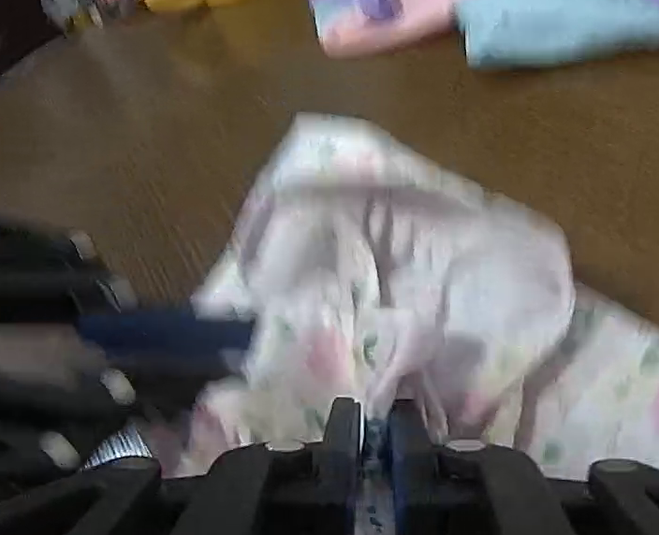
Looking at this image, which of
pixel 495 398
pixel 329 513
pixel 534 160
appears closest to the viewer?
pixel 329 513

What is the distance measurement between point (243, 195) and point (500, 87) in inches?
5.22

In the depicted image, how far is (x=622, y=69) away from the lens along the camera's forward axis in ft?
0.932

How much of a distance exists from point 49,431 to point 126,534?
110 millimetres

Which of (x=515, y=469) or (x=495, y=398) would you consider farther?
(x=495, y=398)

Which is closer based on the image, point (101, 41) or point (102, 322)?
point (102, 322)

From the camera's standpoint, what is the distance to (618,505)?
0.075 m

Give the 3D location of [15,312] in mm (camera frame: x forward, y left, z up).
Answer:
(209, 101, -15)

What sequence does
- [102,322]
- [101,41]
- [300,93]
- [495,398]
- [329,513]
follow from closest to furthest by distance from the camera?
[329,513], [495,398], [102,322], [300,93], [101,41]

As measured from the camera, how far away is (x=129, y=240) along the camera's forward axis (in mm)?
353

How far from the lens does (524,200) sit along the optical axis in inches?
9.81

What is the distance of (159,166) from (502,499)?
353mm

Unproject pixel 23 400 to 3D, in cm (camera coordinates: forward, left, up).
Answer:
(17.5, 8.3, -3.6)

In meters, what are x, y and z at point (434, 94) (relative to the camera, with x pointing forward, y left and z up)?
(0.332, -0.051, 0.084)

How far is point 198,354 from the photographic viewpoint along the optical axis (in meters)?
0.199

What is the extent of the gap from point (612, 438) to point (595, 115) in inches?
6.57

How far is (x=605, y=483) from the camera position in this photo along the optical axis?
82 mm

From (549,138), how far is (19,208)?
363 mm

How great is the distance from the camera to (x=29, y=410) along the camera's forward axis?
0.175 m

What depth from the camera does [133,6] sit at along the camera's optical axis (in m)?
0.766

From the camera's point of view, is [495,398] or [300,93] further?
[300,93]

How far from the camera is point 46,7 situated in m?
3.770

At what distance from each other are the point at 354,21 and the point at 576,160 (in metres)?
0.204
